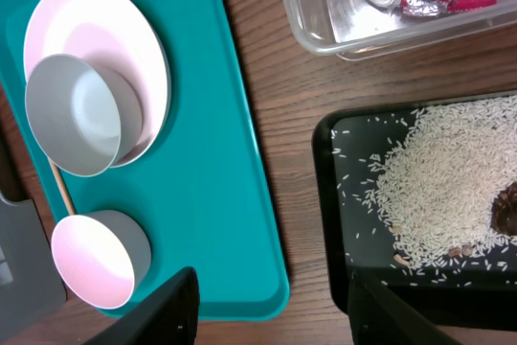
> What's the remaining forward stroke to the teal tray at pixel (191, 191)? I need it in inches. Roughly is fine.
Approximately 9in.
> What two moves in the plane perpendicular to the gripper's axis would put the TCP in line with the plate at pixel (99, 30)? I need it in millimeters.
183mm to the left / 72mm up.
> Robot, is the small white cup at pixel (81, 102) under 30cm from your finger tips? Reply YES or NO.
NO.
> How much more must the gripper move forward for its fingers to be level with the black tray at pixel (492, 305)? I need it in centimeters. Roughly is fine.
Approximately 12cm.
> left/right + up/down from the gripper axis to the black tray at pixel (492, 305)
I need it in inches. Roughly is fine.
8in to the right / 6in down.
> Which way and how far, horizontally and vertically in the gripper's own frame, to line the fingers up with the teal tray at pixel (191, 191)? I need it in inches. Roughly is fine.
4in to the left / 4in down.
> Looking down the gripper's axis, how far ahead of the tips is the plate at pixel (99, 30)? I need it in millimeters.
Approximately 281mm.
